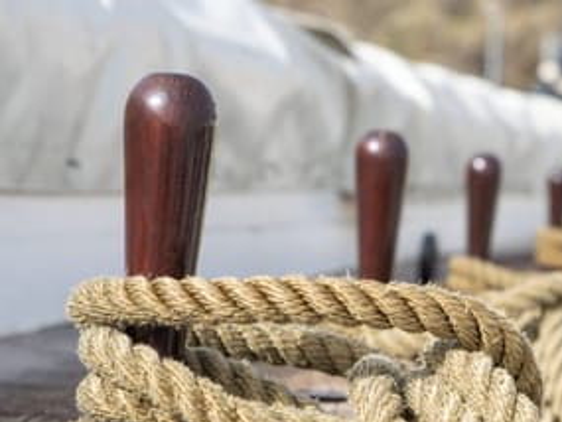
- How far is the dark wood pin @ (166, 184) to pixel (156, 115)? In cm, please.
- I get 3.6 centimeters.
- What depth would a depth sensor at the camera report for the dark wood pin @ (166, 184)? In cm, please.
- Its depth is about 115.1 centimeters.
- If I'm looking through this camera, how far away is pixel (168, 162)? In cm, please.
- It's roughly 114.7 centimeters from the lens.
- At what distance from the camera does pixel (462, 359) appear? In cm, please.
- Its depth is about 117.0 centimeters.
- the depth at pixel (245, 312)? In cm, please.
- Maybe 113.5 centimeters.
